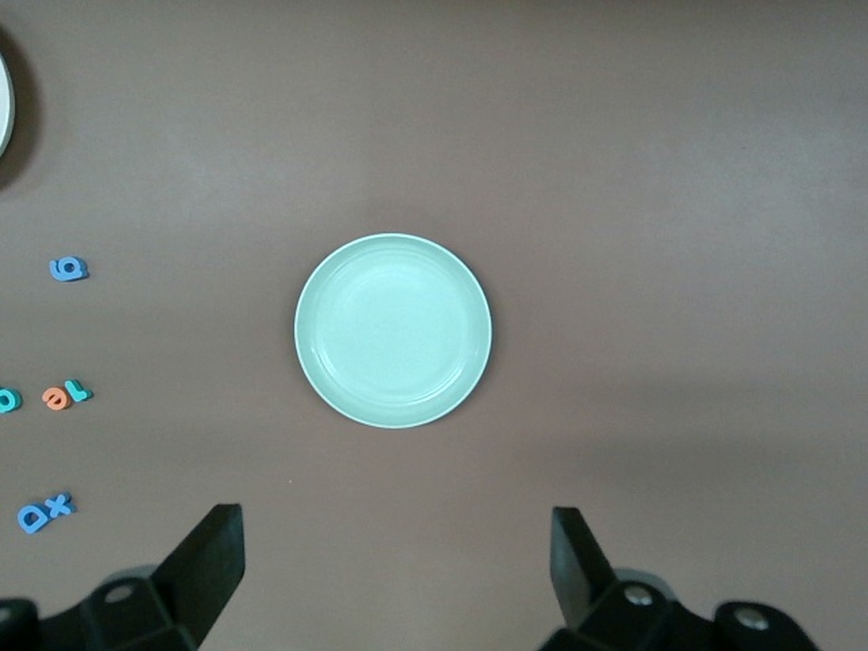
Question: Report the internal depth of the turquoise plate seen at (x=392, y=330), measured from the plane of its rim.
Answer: 1.8 cm

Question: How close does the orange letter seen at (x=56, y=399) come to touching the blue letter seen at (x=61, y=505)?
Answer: 9.5 cm

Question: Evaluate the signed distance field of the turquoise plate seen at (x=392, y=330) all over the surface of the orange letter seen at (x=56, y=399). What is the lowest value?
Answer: 26.6 cm

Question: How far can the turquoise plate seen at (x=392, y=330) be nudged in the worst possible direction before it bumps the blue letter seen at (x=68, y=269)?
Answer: 22.9 cm

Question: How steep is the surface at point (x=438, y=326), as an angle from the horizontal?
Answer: 2°

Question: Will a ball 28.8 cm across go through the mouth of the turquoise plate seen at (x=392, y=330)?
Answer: nope

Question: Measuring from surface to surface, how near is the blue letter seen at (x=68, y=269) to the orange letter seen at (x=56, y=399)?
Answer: 11.9 cm

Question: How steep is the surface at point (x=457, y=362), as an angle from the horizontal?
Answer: 22°

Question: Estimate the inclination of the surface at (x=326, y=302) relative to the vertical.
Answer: 72°

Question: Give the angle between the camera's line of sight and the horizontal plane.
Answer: 83°

